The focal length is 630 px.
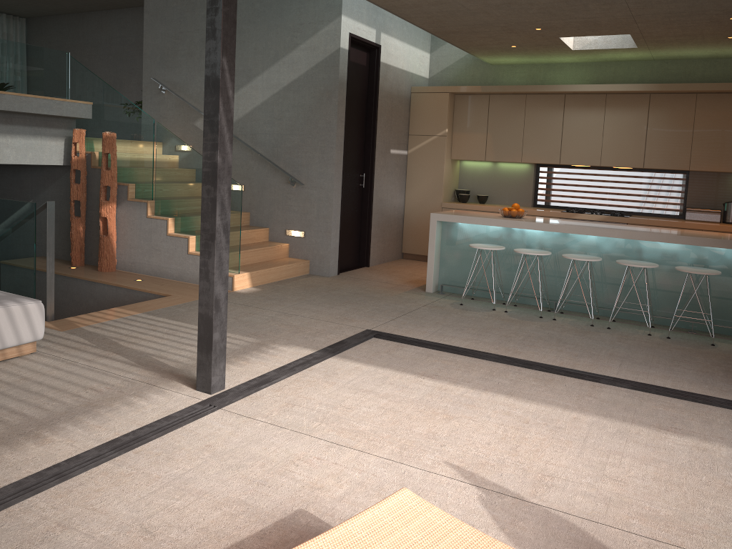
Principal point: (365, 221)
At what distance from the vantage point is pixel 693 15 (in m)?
5.90

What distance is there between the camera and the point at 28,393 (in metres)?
3.65

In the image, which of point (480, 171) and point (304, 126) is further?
point (480, 171)

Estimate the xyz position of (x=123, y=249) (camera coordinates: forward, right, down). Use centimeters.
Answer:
(745, -286, 33)

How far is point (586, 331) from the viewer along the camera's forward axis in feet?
18.9

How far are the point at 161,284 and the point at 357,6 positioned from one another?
4.04 metres

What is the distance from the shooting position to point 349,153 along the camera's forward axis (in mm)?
8192

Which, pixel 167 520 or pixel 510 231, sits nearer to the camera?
pixel 167 520

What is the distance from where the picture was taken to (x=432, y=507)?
216 cm

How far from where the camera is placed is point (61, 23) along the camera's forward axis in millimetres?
13903

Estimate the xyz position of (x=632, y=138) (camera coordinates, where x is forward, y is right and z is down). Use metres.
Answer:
(8.12, 3.43, -1.07)

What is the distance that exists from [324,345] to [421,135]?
5.08 metres

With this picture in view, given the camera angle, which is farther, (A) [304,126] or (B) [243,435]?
(A) [304,126]

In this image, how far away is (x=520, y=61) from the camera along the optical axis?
893 cm

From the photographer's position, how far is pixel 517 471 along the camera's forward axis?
10.0 feet

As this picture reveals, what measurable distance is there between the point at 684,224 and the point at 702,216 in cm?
44

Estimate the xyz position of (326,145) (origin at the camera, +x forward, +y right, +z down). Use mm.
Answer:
(7676, -482, -924)

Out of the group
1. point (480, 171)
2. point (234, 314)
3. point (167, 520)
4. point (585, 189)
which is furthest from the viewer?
point (480, 171)

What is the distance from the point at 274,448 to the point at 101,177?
5122 millimetres

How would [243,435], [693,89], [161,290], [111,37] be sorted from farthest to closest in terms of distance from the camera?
1. [111,37]
2. [693,89]
3. [161,290]
4. [243,435]

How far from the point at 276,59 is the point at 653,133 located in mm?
4859

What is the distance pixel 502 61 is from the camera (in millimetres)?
9006

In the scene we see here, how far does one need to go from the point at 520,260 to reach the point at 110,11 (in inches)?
424
